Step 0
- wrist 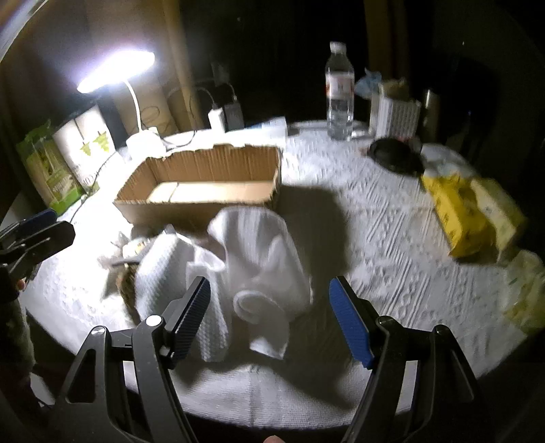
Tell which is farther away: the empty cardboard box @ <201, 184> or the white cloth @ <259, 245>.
The empty cardboard box

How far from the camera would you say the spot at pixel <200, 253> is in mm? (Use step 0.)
205 mm

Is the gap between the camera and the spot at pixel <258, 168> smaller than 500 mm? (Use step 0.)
Yes

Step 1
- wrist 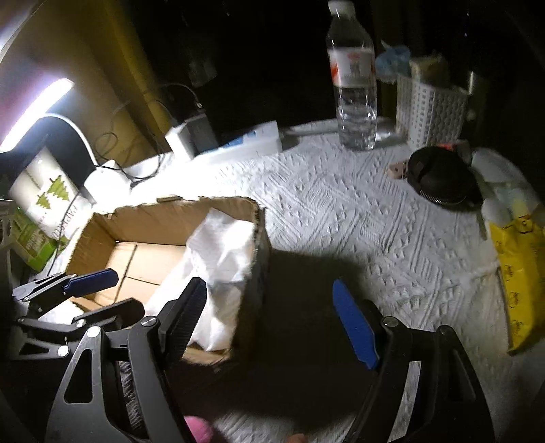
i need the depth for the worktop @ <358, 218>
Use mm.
214 mm

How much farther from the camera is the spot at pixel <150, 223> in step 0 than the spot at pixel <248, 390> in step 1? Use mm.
172 mm

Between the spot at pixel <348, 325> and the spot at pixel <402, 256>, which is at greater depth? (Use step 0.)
The spot at pixel <402, 256>

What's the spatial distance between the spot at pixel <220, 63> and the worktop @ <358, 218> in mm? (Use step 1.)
375 mm

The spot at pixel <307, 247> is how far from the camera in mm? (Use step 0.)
262 mm

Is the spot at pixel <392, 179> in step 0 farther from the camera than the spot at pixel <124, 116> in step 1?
No

